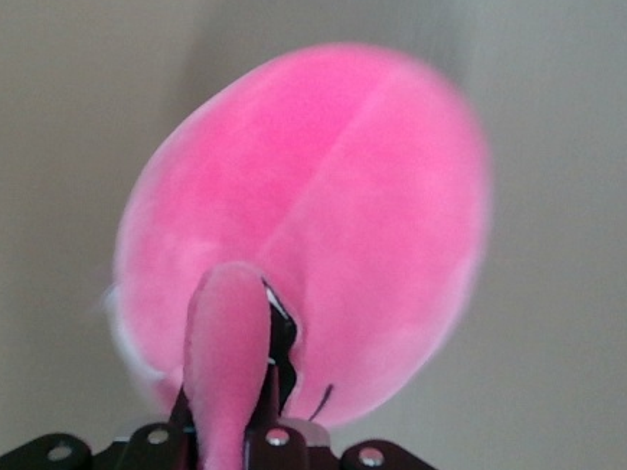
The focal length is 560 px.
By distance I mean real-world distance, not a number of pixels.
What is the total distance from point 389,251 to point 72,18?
268 millimetres

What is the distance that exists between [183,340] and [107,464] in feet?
0.11

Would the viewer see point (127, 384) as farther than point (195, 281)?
Yes

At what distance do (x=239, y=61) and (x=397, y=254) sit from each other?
0.20 m

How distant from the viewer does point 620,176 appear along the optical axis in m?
0.32

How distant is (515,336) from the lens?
350 millimetres

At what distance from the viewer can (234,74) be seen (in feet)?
1.07

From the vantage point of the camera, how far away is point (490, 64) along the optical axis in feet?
1.02

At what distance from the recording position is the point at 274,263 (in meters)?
0.15

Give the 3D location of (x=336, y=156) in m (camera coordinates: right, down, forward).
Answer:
(0.007, -0.024, 0.172)

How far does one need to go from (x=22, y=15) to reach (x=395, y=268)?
0.981 ft

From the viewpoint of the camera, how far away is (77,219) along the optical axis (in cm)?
36.3

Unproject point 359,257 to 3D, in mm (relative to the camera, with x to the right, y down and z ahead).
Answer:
(13, 7, 170)

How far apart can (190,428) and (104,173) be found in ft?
0.86

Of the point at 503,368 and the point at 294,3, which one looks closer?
the point at 294,3

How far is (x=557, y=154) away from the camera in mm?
319

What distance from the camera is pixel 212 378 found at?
0.415ft

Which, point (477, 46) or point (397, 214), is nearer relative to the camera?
point (397, 214)

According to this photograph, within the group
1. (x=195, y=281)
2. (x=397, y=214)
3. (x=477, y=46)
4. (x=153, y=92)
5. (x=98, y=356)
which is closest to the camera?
(x=195, y=281)

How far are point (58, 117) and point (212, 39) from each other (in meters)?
0.12

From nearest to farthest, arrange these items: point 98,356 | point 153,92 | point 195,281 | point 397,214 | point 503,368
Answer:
point 195,281
point 397,214
point 153,92
point 503,368
point 98,356

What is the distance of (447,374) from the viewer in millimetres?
361

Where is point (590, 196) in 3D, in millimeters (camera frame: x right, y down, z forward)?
(154, -22, 323)
